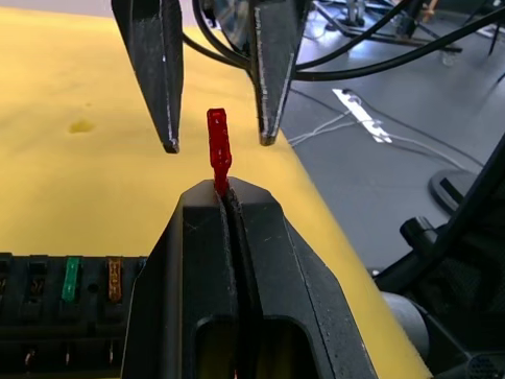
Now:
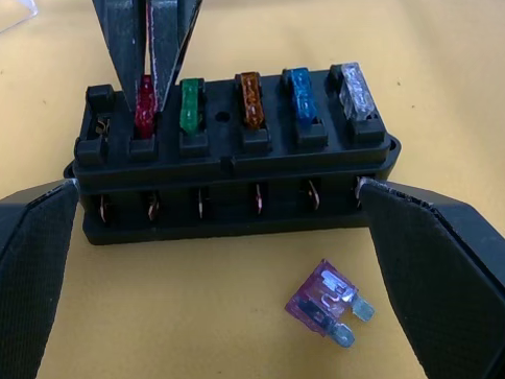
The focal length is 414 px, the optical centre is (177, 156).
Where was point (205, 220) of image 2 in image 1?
[69, 367]
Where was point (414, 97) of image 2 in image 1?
hidden
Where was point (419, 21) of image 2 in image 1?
hidden
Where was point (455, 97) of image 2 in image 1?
hidden
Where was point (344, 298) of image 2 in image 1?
out of view
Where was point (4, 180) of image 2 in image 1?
out of view
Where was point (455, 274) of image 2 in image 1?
on the gripper
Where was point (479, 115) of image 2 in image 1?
hidden
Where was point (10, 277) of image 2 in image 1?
on the gripper
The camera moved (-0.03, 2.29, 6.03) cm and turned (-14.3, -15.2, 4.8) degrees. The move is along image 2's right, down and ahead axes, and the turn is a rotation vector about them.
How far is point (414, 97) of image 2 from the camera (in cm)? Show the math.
Match in image 1: hidden, so can't triangulate
Estimated depth ~ 16.0 cm
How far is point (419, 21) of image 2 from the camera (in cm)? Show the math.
Match in image 1: hidden, so can't triangulate
Estimated depth ~ 19.0 cm
